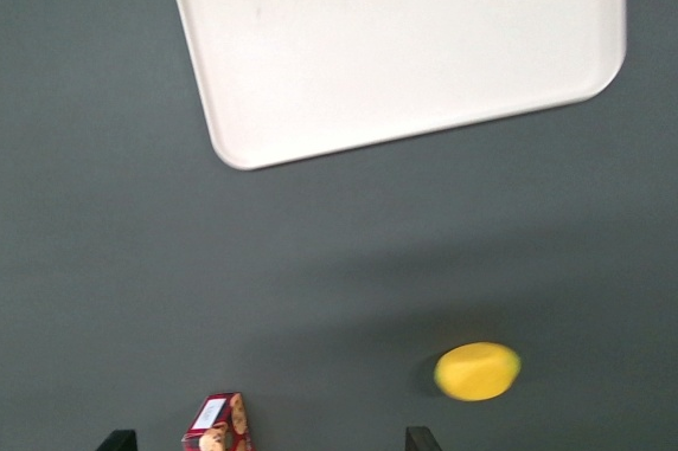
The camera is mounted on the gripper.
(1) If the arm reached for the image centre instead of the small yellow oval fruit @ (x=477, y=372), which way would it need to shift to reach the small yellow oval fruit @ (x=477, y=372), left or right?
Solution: Right.
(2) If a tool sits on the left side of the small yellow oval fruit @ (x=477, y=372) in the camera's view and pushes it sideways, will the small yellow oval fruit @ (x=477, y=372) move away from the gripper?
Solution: Yes.
